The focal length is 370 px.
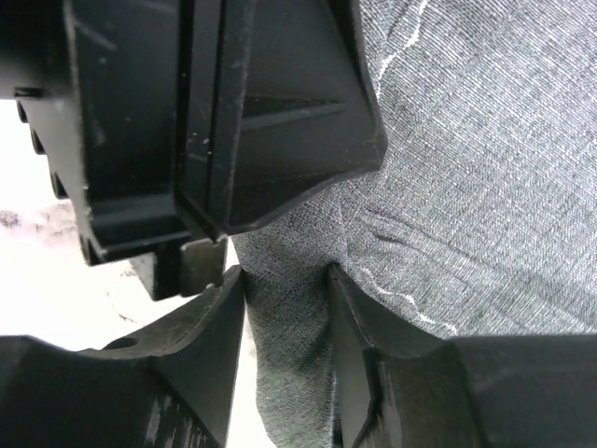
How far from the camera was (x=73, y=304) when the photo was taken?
151 mm

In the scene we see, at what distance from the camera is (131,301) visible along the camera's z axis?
151 millimetres

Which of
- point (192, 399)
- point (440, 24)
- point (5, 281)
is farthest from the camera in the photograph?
point (5, 281)

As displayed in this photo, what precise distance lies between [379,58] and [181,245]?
0.314 ft

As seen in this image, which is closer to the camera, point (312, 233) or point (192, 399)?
point (192, 399)

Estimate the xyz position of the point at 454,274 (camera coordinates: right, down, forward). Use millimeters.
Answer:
(63, 20, 150)

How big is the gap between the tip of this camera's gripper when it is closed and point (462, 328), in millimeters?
77

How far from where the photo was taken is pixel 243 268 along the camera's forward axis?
0.131 m

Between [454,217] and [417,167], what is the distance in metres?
0.026

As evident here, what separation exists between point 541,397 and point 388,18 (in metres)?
0.122

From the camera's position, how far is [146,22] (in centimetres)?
4.4

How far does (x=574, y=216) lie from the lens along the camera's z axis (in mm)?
144

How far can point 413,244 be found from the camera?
14.5cm

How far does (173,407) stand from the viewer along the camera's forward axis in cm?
6.4

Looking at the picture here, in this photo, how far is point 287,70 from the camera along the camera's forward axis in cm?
7.7

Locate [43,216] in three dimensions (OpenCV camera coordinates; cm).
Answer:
(-9.8, -0.4, 13.8)

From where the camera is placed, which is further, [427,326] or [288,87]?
[427,326]

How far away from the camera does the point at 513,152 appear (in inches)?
5.33

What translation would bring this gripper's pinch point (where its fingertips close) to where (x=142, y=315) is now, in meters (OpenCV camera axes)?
(-0.061, 0.018, 0.004)

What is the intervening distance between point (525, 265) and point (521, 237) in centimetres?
1.3

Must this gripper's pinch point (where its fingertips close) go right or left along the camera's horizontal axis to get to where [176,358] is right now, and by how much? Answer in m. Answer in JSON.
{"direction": "left", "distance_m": 0.016}

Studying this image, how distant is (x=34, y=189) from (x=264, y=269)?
91 millimetres

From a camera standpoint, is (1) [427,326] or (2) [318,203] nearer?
(2) [318,203]

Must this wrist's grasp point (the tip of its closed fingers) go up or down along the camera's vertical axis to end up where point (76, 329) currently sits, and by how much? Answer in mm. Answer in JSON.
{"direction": "down", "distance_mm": 24}

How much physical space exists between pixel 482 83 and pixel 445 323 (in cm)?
9.4

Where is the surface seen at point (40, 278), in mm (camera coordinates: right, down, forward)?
(-105, 21, 146)

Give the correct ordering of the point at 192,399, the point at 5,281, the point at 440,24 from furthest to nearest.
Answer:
the point at 5,281 → the point at 440,24 → the point at 192,399
